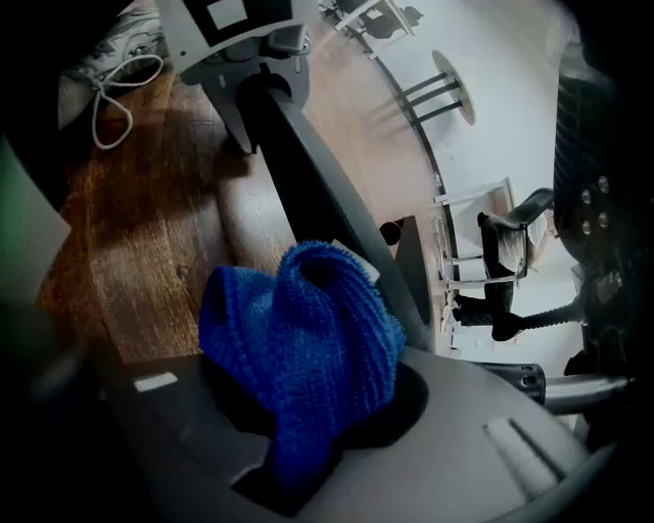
- depth to the spot at <438, 153>: 1636 millimeters
- depth to the spot at <345, 129>: 369 millimeters
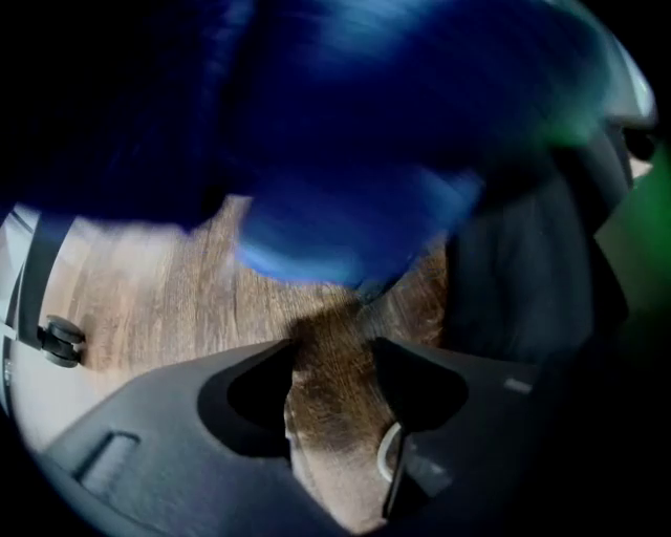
- depth to the spot at <241, 314>: 109 millimeters
- depth to the spot at <326, 317>: 116 millimeters
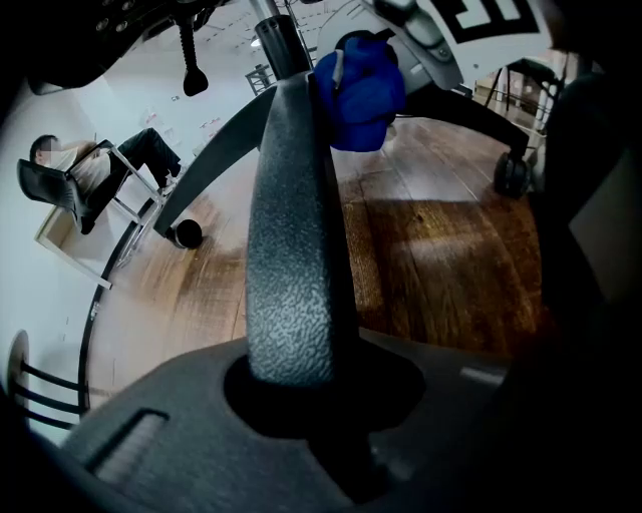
- depth to the spot at <421, 276>: 129 millimeters
- depth to the stiff chair leg at <292, 199>: 94 millimeters
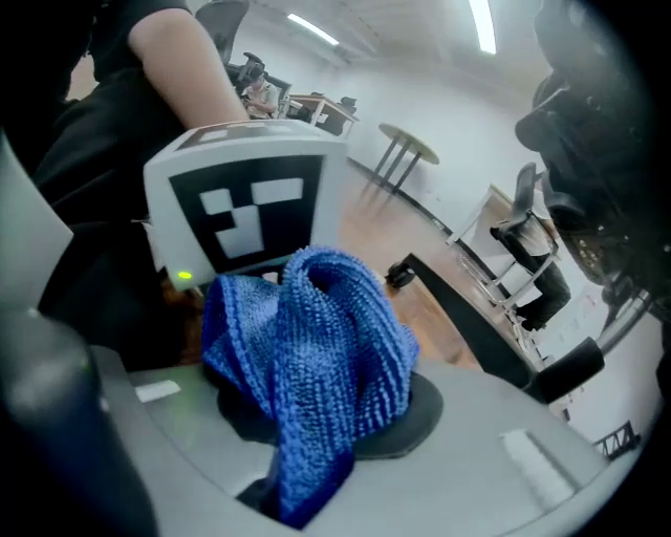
- depth to the spot at <333, 123>: 2391 millimeters
- depth to the spot at <382, 138>: 2226 millimeters
